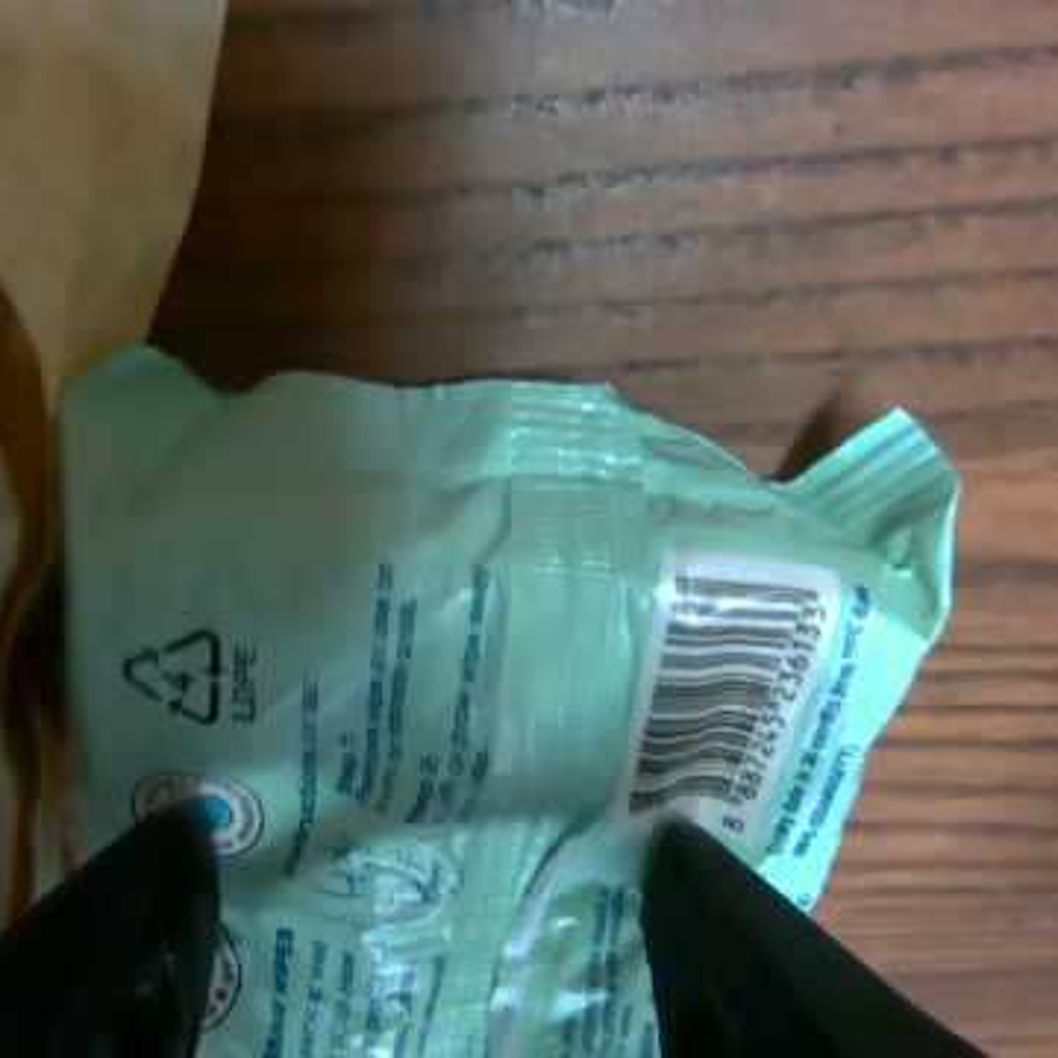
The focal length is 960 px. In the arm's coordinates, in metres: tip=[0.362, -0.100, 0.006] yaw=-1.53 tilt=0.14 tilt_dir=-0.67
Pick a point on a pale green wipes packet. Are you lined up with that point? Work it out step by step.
Pale green wipes packet: pixel (471, 633)
Going straight down, the gripper lands at: (410, 869)
Gap right in the image ≈ 0.004 m
Gap up in the image ≈ 0.029 m
Image right, in the arm's axes = (cos(yaw), sin(yaw)) = (cos(-1.53), sin(-1.53)) = (0.041, -0.999)
Image up, in the arm's axes = (-sin(yaw), cos(yaw)) = (0.999, 0.041)
Move = gap right · image right + gap up · image up = 0.004 · (0.041, -0.999) + 0.029 · (0.999, 0.041) = (0.029, -0.003) m
Goal = tip + move = (0.362, -0.100) + (0.029, -0.003) = (0.391, -0.103) m
Length of the move = √(0.029² + (-0.003)²) = 0.029 m
Lined up (within 0.02 m)? 0.029 ≥ 0.02, so no
